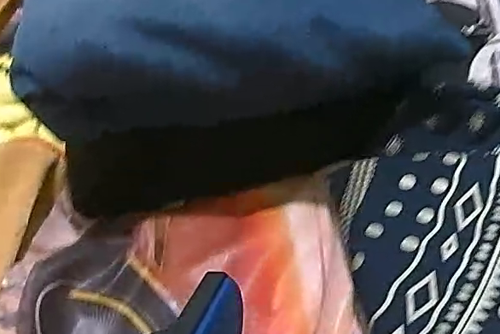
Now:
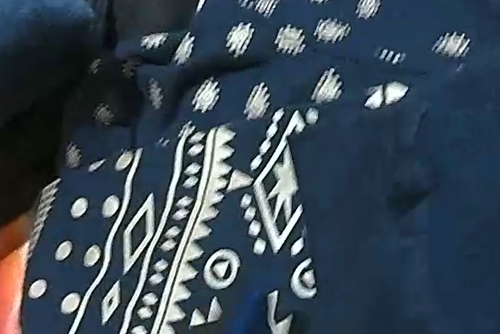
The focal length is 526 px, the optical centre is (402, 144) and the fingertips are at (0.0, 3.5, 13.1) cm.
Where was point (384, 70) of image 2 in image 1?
out of view
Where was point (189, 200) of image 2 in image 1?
out of view
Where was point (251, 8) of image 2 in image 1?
out of view
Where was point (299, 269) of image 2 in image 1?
out of view
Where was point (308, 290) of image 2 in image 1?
out of view
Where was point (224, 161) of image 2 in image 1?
out of view
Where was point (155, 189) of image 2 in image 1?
[480, 181]
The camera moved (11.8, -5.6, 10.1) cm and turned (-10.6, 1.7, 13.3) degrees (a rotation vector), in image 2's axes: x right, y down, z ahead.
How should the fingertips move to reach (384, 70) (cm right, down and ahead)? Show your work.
Match in image 1: out of view, so can't triangulate
Depth by eye ≈ 18.0 cm
Right of the camera = (x - centre x) * depth / focal length = (384 - 402) * 18.0 / 526 = -0.6 cm
Down from the camera = (y - centre y) * depth / focal length = (70 - 144) * 18.0 / 526 = -2.5 cm
Offset = (right, down, depth) - fingertips = (-0.6, -2.5, 18.0) - (0.0, 3.5, 13.1) = (-0.6, -6.0, 4.9) cm
Would the fingertips close on that exact spot? no
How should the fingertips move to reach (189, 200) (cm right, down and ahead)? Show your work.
Match in image 1: out of view, so can't triangulate
Depth by eye ≈ 16.8 cm
Right of the camera ≈ -7.3 cm
Down from the camera ≈ 1.9 cm
Offset = (right, down, depth) - fingertips = (-7.3, 1.9, 16.8) - (0.0, 3.5, 13.1) = (-7.3, -1.6, 3.7) cm
Would the fingertips close on that exact spot? no
